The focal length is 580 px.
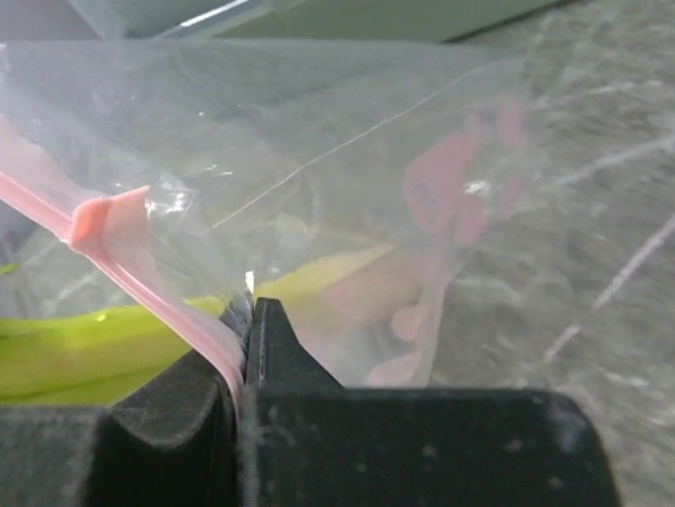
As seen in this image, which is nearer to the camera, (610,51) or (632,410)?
(632,410)

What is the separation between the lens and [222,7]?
441 millimetres

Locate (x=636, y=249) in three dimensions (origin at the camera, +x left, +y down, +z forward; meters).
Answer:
(-0.171, -0.003, 0.350)

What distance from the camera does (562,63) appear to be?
1.391 ft

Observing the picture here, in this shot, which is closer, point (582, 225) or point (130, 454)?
point (130, 454)

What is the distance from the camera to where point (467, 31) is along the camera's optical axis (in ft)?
1.516

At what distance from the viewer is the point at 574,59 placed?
1.381 feet

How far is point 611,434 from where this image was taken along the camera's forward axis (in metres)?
0.317

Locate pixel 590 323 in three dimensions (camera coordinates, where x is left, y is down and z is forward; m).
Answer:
(-0.142, 0.039, 0.344)

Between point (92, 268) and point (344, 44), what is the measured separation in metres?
0.328

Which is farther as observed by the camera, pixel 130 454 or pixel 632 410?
pixel 632 410

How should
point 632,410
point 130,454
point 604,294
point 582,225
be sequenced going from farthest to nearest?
1. point 582,225
2. point 604,294
3. point 632,410
4. point 130,454

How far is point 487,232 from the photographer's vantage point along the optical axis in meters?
0.395

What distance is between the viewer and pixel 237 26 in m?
0.438

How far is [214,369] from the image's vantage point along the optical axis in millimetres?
95

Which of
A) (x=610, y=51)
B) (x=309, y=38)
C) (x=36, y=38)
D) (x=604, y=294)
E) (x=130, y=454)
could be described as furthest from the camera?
(x=36, y=38)

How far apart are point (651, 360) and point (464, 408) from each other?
331mm

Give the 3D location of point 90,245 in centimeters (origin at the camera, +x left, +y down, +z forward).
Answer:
(4.3, -0.1, 9.7)

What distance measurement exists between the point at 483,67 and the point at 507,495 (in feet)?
1.500

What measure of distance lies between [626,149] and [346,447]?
1.298 feet

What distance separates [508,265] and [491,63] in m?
0.168

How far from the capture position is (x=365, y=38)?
460 millimetres

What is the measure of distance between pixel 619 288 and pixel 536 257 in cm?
4.9
